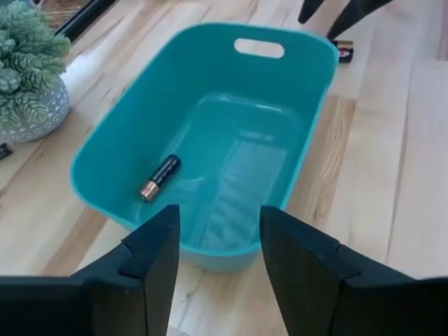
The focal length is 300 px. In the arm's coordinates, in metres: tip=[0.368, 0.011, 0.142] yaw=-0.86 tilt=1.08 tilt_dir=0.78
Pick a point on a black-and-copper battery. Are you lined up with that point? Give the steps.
Black-and-copper battery: pixel (167, 168)
Going straight down, the gripper lands at: (235, 324)
Gap right in the image ≈ -0.048 m
Gap up in the image ≈ 0.125 m
Image right, in the arm's axes = (cos(yaw), sin(yaw)) = (cos(-0.86), sin(-0.86)) = (0.652, -0.758)
Image up, in the arm's axes = (-sin(yaw), cos(yaw)) = (0.758, 0.652)
Move = gap right × image right + gap up × image up = -0.048 × (0.652, -0.758) + 0.125 × (0.758, 0.652) = (0.063, 0.118) m
New position = tip + move = (0.368, 0.011) + (0.063, 0.118) = (0.431, 0.129) m
Length of the move = √(0.063² + 0.118²) = 0.134 m
Lined up (within 0.02 m)? 0.134 ≥ 0.02, so no
